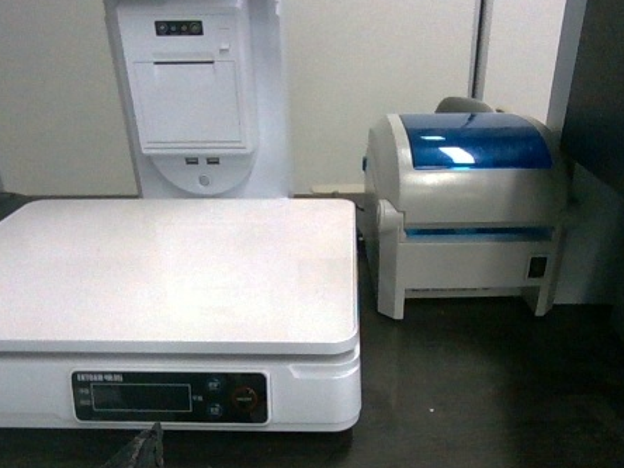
The lateral correction needed for the white-and-blue label printer at pixel (472, 207) is to the right.
In the gripper's forward direction, the gap from the tips to the white-and-blue label printer at pixel (472, 207) measures 0.42 metres.
